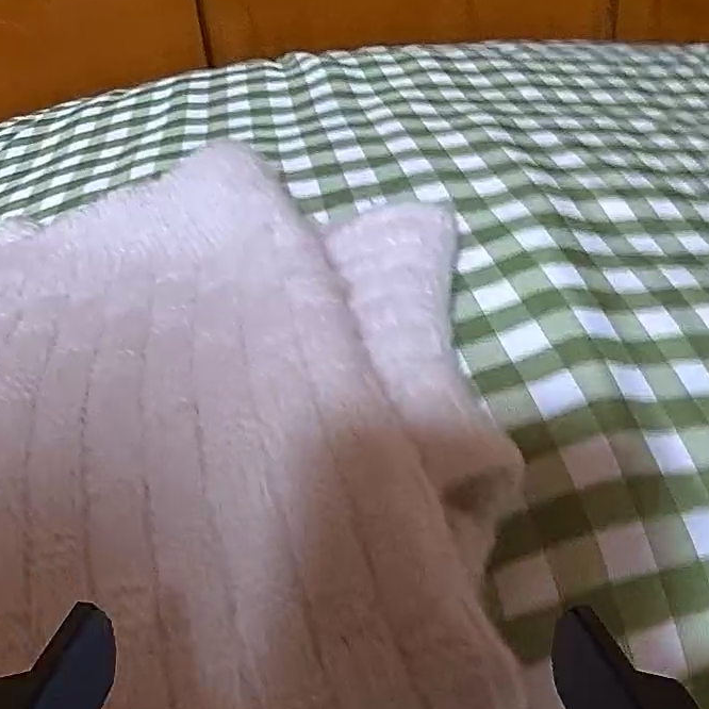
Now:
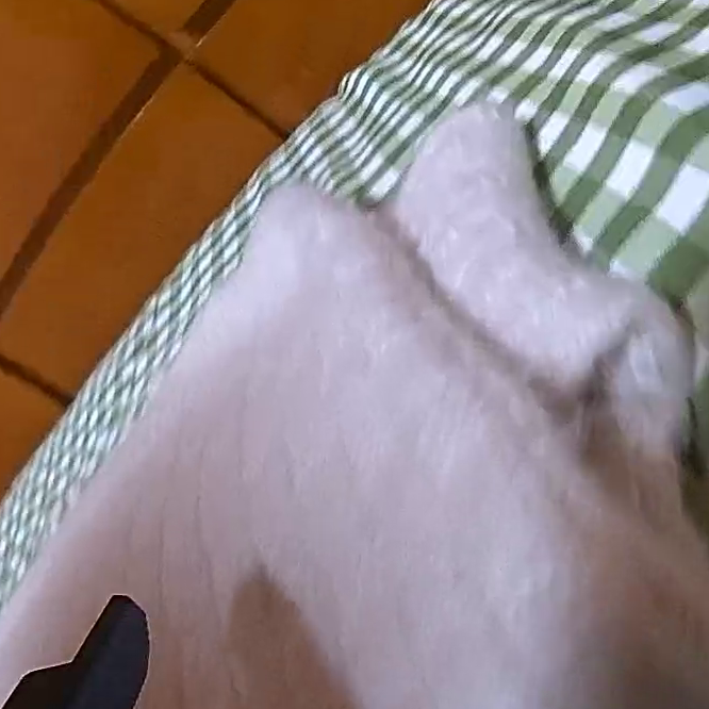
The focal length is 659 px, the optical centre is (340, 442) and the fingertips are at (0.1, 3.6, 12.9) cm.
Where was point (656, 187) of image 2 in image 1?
[536, 369]
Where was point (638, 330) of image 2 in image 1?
[507, 480]
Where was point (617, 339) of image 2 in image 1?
[495, 480]
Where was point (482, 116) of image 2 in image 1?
[439, 219]
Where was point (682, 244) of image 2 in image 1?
[541, 425]
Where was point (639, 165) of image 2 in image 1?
[531, 342]
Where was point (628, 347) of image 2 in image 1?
[497, 488]
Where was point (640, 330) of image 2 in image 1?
[508, 481]
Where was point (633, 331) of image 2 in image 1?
[504, 479]
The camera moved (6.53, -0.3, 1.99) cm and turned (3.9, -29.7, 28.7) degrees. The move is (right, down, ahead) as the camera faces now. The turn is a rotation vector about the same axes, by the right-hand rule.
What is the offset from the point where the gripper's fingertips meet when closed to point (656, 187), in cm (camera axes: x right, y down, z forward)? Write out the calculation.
Match in image 1: (536, 369)
Lens distortion: too large to triangulate
Depth by eye ~ 14.0 cm
Right of the camera ~ 7.8 cm
Down from the camera ~ -6.3 cm
Offset = (right, down, depth) - fingertips = (7.8, -6.3, 14.0) - (0.1, 3.6, 12.9) = (7.7, -9.9, 1.1) cm
Between the fingers? no
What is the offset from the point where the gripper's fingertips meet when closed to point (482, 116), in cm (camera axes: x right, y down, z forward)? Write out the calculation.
Match in image 1: (439, 219)
Lens distortion: too large to triangulate
Depth by eye ~ 20.2 cm
Right of the camera ~ 4.9 cm
Down from the camera ~ -11.2 cm
Offset = (right, down, depth) - fingertips = (4.9, -11.2, 20.2) - (0.1, 3.6, 12.9) = (4.8, -14.8, 7.3) cm
Between the fingers? no
